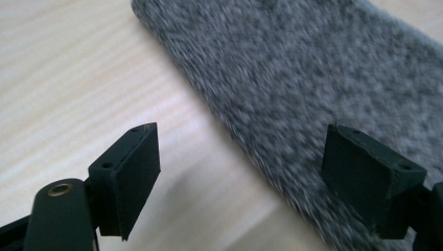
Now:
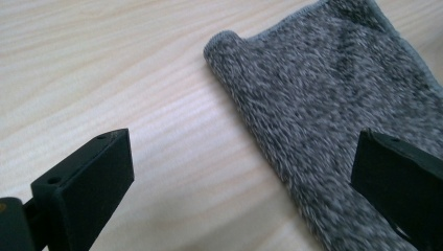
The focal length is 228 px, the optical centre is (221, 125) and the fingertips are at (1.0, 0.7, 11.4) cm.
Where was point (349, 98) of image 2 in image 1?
[273, 24]
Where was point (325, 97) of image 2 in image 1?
[249, 27]
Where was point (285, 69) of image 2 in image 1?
[207, 7]
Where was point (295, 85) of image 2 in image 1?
[216, 18]
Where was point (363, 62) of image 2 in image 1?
out of view
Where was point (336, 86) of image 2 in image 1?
[261, 16]
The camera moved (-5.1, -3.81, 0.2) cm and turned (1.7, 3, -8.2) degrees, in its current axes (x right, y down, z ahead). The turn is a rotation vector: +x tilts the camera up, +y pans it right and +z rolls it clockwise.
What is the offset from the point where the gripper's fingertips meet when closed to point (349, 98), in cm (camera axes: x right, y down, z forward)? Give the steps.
Same point in image 1: (273, 24)
Lens distortion: small
Without the rotation = (273, 24) rotated by (-1.7, -3, 8.2) degrees = (273, 40)
Disparity in x = 273 - 349 = -76 px
Pixels from centre = 273 - 221 = 52 px
Depth = (focal length · move right - pixels from centre · move ahead) / disparity = (228 · (-5.1) - 52 · 0.2) / (-76) = (-1162.8 - 10.4) / (-76) = -1173.2 / (-76) = 15.4 cm
Right of the camera = (x - centre x) · depth / focal length = (349 - 221) · 15.4 / 228 = 8.6 cm
Down from the camera = (y - centre y) · depth / focal length = (98 - 125) · 15.4 / 228 = -1.8 cm
Offset = (right, down, depth) - fingertips = (8.6, -1.8, 15.4) - (1.0, 0.7, 11.4) = (7.6, -2.5, 4.0) cm
Would the fingertips close on that exact spot? no
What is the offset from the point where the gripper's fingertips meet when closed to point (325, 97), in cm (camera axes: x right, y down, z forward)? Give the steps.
Same point in image 1: (249, 27)
Lens distortion: small
Without the rotation = (249, 27) rotated by (-1.7, -3, 8.2) degrees = (250, 40)
Disparity in x = 250 - 325 = -75 px
Pixels from centre = 250 - 221 = 29 px
Depth = (focal length · move right - pixels from centre · move ahead) / disparity = (228 · (-5.1) - 29 · 0.2) / (-75) = (-1162.8 - 5.8) / (-75) = -1168.6 / (-75) = 15.6 cm
Right of the camera = (x - centre x) · depth / focal length = (325 - 221) · 15.6 / 228 = 7.1 cm
Down from the camera = (y - centre y) · depth / focal length = (97 - 125) · 15.6 / 228 = -1.9 cm
Offset = (right, down, depth) - fingertips = (7.1, -1.9, 15.6) - (1.0, 0.7, 11.4) = (6.1, -2.6, 4.2) cm
Would the fingertips close on that exact spot? no
